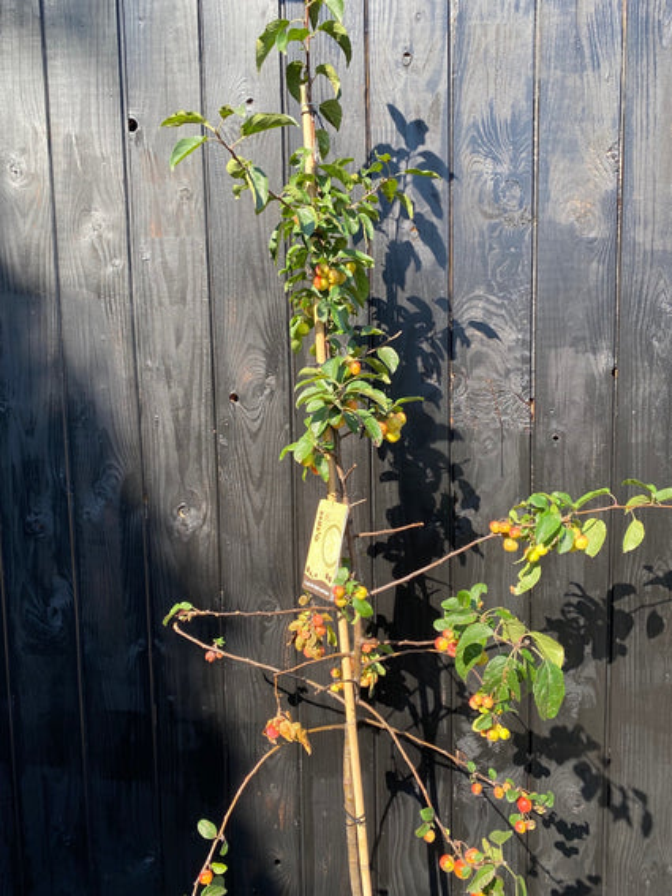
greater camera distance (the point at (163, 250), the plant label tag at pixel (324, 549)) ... The point at (163, 250).
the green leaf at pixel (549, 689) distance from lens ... 1.30 meters.
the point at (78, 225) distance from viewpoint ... 1.64 meters.
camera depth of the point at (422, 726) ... 1.65 meters.
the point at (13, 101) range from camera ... 1.63 meters.
